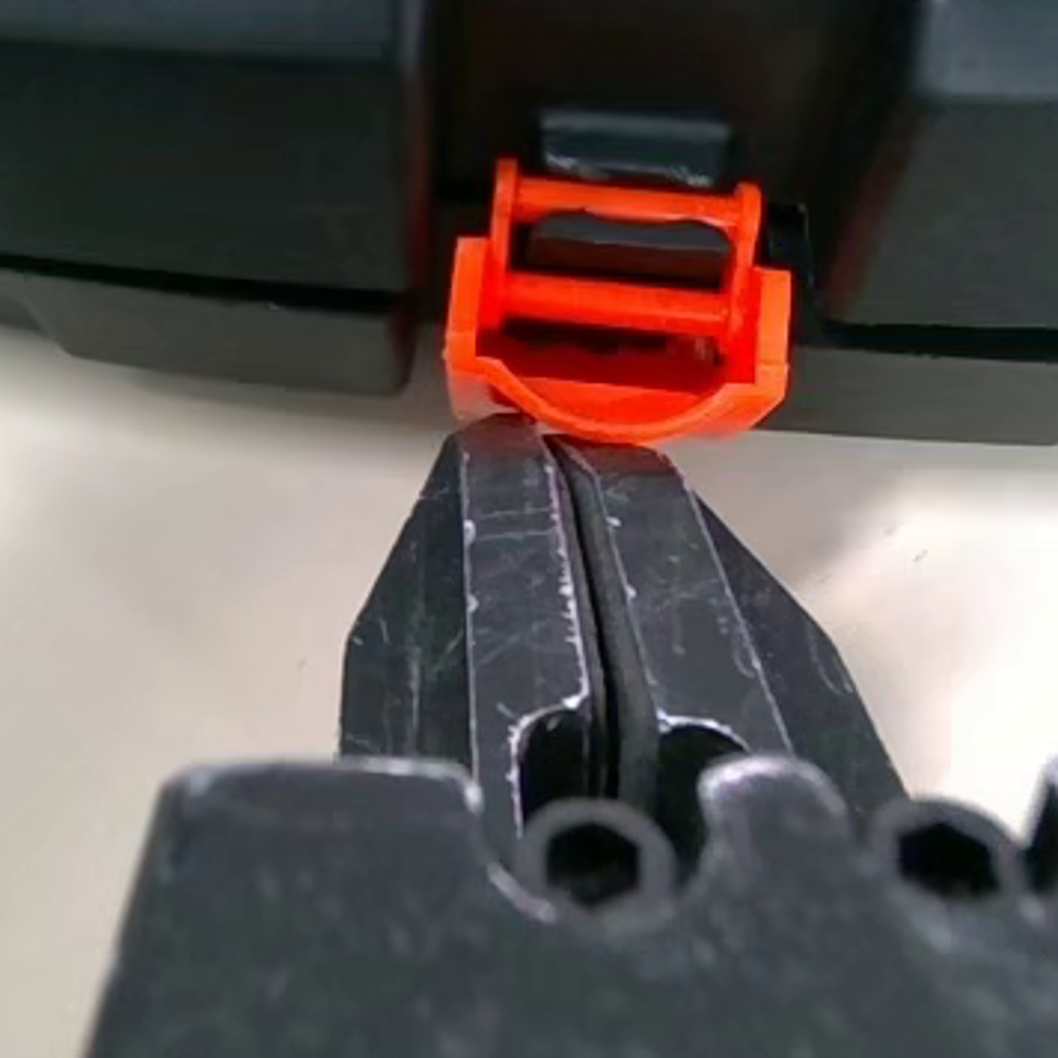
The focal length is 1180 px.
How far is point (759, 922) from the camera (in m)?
0.04
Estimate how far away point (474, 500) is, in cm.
8.1
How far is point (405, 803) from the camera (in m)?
0.05
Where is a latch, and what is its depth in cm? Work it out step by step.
Pixel: (616, 304)
Edges: (451, 290), (791, 324)
Apparent size = √((791 − 451)² + (324 − 290)²) = 342 px
True size ≈ 2.9 cm
Depth = focal length × true size / apparent size = 1180 × 2.9 / 342 = 10.0 cm
